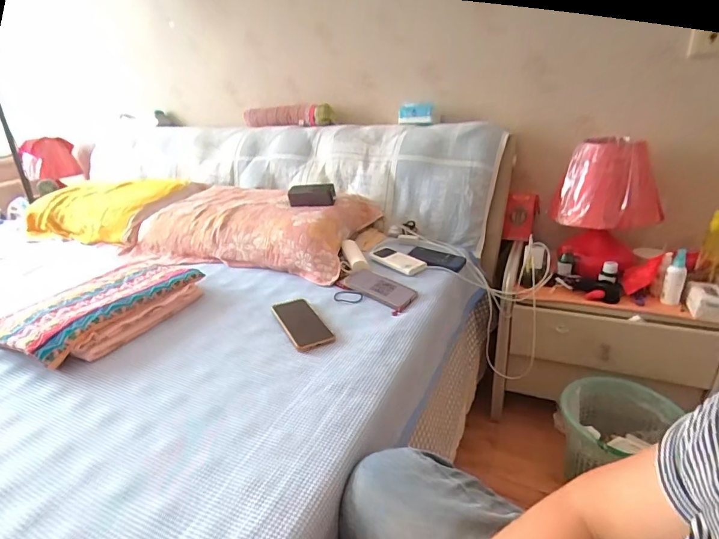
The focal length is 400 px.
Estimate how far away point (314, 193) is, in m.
1.131
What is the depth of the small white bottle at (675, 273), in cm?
94.9
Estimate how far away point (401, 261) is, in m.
1.040
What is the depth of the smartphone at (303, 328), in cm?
80.8
